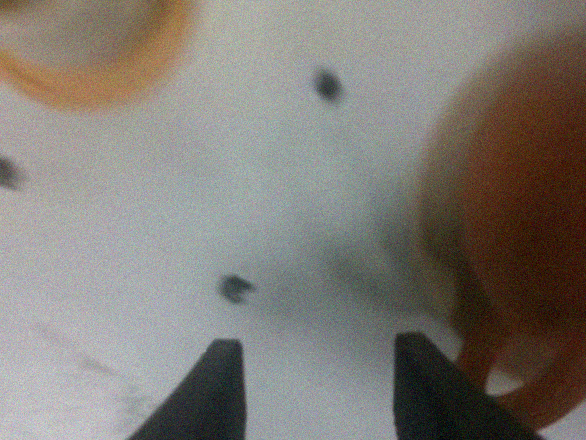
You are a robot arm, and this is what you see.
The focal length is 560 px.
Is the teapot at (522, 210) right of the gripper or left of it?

right

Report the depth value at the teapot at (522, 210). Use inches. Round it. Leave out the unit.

7

